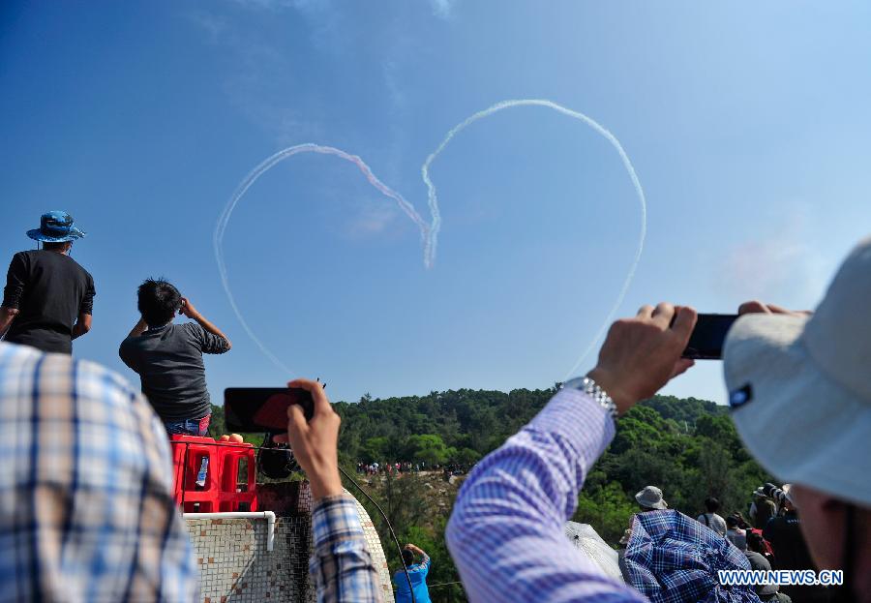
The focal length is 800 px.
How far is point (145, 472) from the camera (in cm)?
68.9
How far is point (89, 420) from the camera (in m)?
0.677
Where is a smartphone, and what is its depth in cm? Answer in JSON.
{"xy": [263, 407], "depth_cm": 122.4}
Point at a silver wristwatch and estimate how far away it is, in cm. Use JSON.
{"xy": [593, 393], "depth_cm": 92.7}
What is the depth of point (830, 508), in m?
0.742
